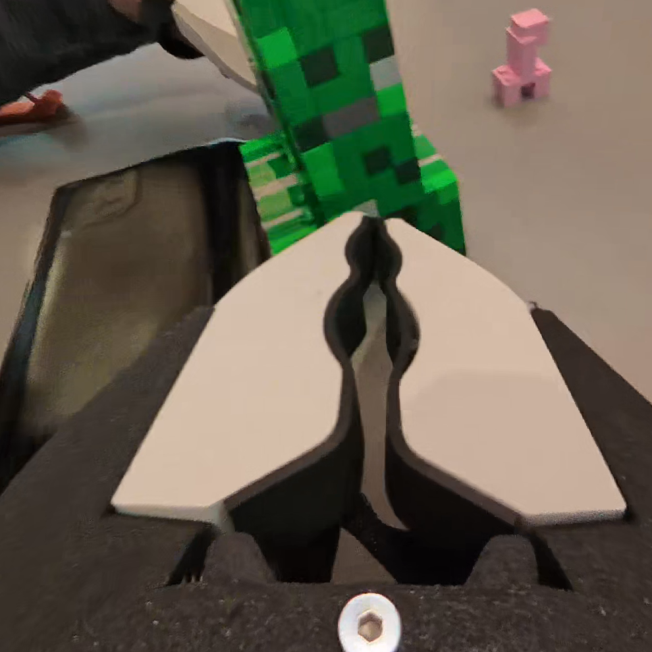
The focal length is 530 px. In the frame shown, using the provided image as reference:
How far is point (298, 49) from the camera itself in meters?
0.117

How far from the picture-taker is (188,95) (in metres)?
0.337

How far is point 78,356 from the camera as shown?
222 millimetres

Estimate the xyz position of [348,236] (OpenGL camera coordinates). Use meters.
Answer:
(0.005, 0.021, -0.114)

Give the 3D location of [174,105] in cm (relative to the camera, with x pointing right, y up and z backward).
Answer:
(-9.5, 14.6, -33.5)

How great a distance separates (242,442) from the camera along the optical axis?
7.5 cm

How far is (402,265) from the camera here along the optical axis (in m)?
0.105

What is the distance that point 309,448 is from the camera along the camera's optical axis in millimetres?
73

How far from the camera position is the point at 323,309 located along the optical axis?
9.5 centimetres

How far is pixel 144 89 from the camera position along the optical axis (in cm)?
35.8

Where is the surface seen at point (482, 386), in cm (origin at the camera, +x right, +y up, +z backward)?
(2.4, -0.8, -7.9)

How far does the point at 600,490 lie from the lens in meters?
0.066
